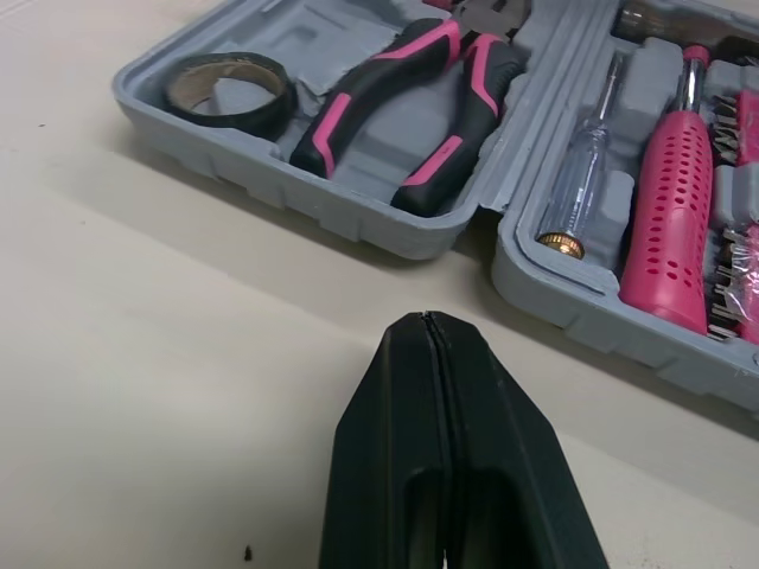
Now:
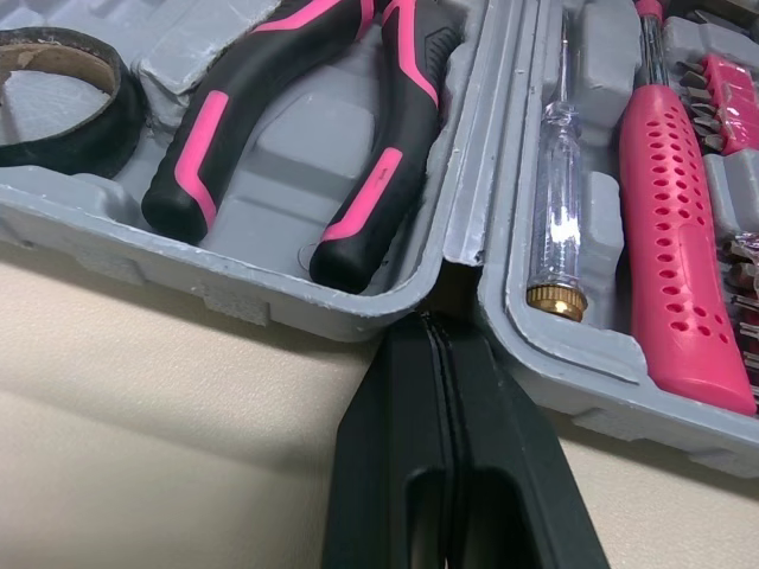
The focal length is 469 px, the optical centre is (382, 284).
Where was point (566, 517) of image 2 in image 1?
on the gripper
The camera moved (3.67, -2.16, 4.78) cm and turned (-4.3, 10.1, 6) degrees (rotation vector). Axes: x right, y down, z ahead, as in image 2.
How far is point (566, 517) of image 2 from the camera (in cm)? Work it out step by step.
Match in image 1: it moves with the camera, so can't triangulate
Estimated depth ~ 5.4 cm
